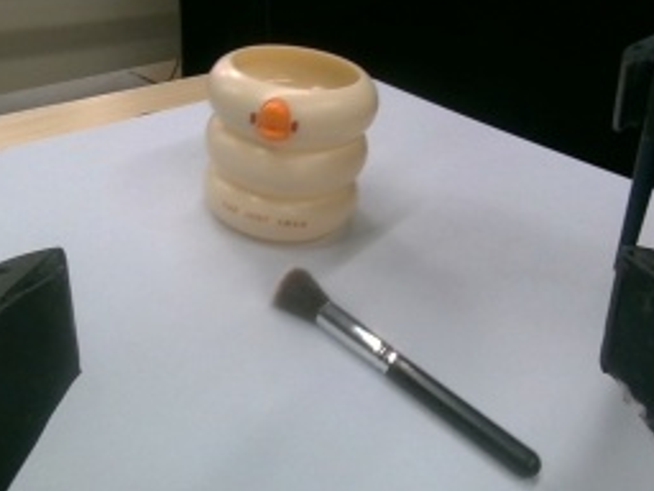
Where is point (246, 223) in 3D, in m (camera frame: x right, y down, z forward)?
(-0.049, -0.013, 0.334)

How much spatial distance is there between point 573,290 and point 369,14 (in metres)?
1.038

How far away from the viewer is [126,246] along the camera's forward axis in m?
0.317

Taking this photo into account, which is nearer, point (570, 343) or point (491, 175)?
point (570, 343)

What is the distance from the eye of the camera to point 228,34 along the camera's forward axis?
56.77 inches

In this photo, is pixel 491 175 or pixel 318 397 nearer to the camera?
pixel 318 397

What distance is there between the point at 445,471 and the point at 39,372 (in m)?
0.197

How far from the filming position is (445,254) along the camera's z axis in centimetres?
36.6

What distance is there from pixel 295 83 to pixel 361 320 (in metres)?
0.163

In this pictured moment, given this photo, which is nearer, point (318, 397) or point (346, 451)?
point (346, 451)

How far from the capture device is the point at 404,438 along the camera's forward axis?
0.800ft

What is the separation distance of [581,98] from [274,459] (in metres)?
0.937

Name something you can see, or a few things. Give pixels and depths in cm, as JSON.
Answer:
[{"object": "orange duck beak", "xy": [274, 116], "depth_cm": 28.9}, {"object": "black-handled makeup brush", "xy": [407, 372], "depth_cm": 26.3}]

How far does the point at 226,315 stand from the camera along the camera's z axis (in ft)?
0.938

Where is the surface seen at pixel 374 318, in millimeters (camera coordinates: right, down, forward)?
(25, 39, 305)

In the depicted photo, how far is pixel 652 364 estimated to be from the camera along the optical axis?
82mm

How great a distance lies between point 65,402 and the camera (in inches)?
8.90

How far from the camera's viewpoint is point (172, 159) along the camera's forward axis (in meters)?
0.411
